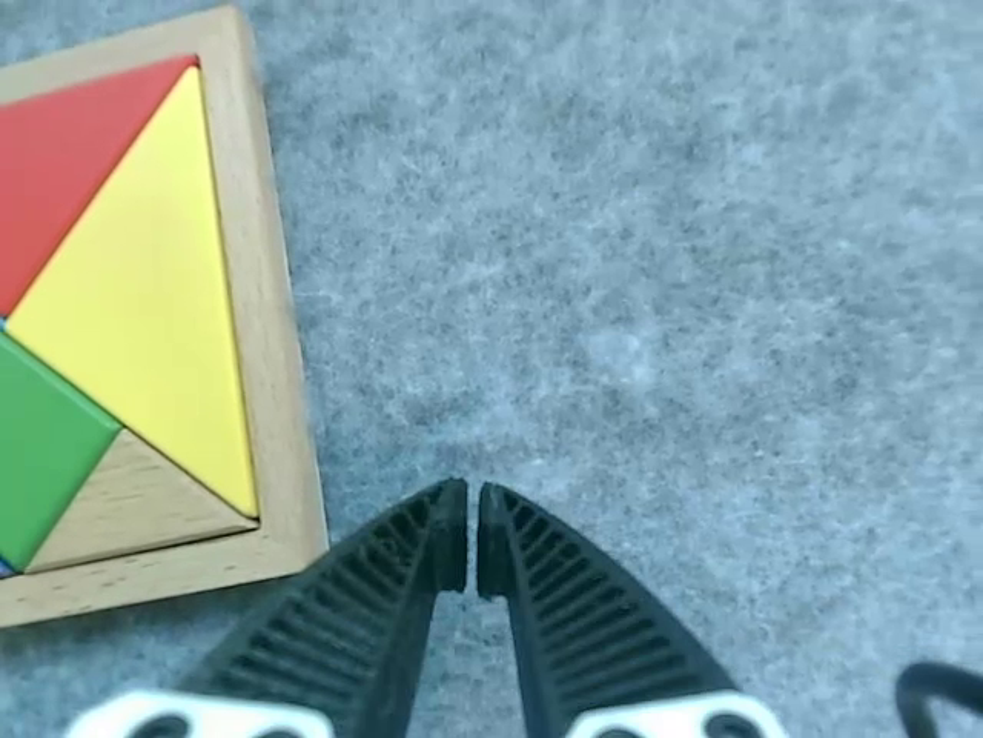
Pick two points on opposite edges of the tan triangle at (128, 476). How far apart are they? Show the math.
Actual span ≈ 2.3 cm
Endpoints: (120, 433), (144, 549)
Span in the image = √((144 − 120)² + (549 − 433)²) = 118 px
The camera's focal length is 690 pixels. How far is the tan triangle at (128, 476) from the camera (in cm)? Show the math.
Distance from the camera = focal length × actual span / span in the image = 690 × 2.3 / 118 = 13.4 cm
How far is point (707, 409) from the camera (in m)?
0.136
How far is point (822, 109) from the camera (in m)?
0.142
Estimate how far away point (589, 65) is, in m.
0.149
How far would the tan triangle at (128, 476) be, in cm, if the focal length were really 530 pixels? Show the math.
Distance from the camera = focal length × actual span / span in the image = 530 × 2.3 / 118 = 10.3 cm
